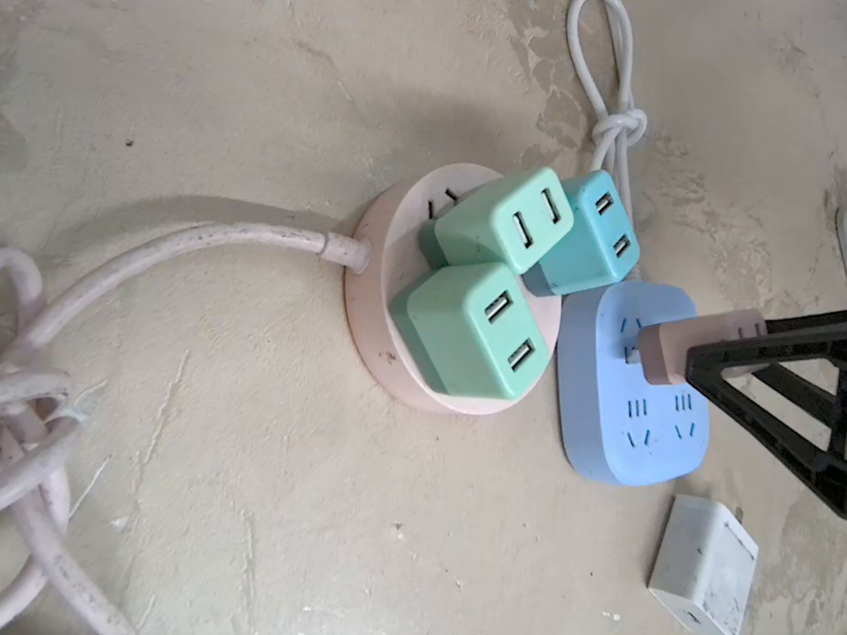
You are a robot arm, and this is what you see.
nearer item, the plug @ 468,326 vs the white charger @ 707,556 - The plug
true width of the white charger @ 707,556 - 0.057 metres
